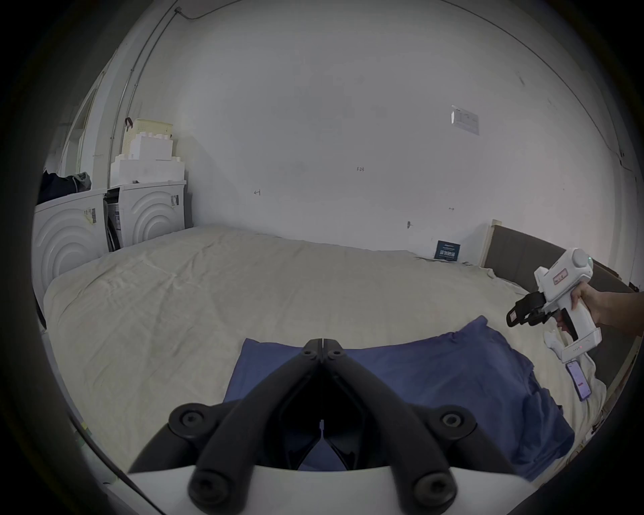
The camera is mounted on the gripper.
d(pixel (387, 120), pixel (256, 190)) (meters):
0.943
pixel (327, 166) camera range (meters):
1.043
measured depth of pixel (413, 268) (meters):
0.812
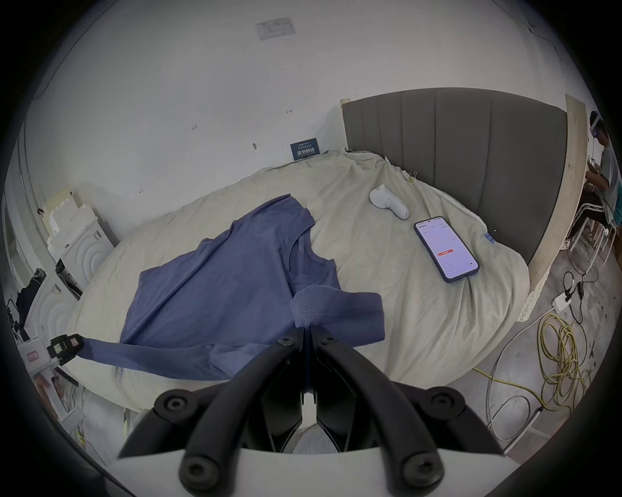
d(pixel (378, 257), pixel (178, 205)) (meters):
1.421
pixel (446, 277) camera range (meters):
0.257
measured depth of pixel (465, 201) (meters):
0.318
